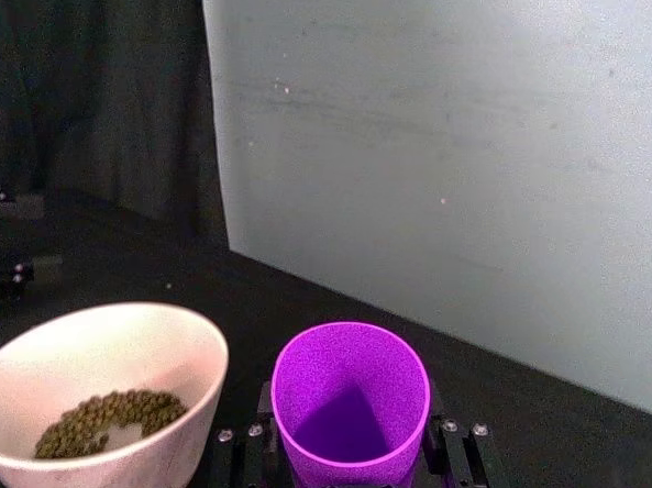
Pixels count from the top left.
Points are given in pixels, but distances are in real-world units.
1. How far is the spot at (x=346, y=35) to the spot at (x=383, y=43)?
6.9 cm
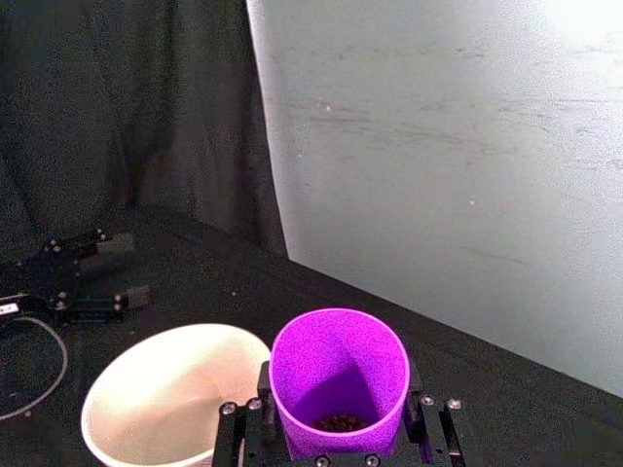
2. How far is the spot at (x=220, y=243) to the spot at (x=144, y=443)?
38.7 cm
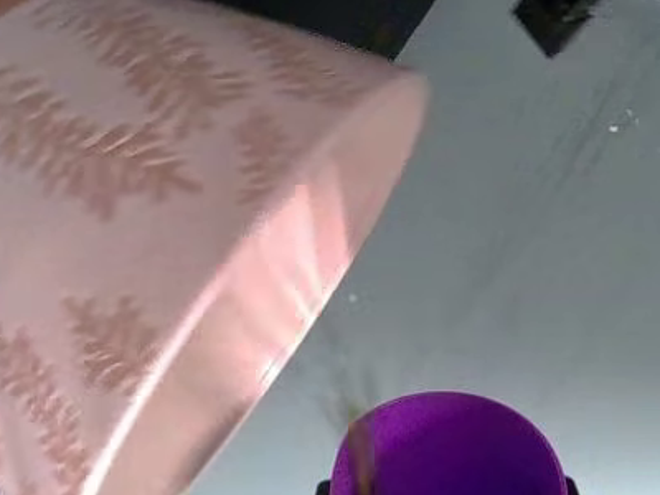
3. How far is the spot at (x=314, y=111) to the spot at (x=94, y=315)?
4.6 cm
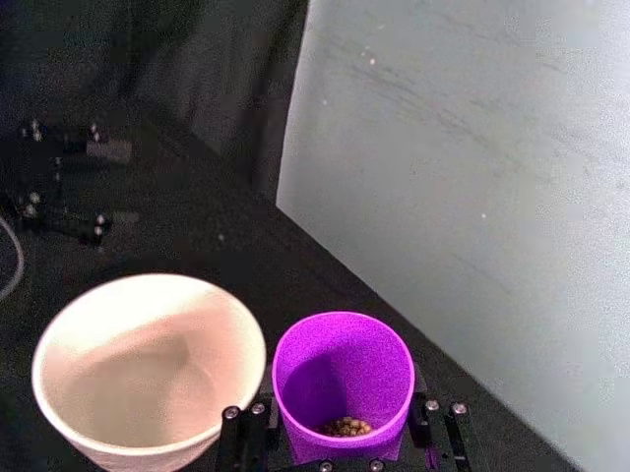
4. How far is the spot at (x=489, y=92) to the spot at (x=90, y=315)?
61.9 cm
